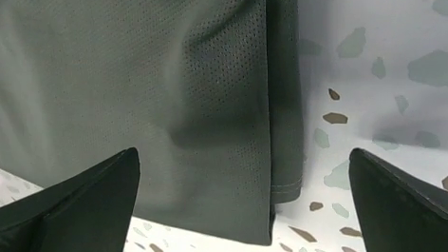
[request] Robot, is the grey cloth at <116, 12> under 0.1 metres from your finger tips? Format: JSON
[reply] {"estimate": true}
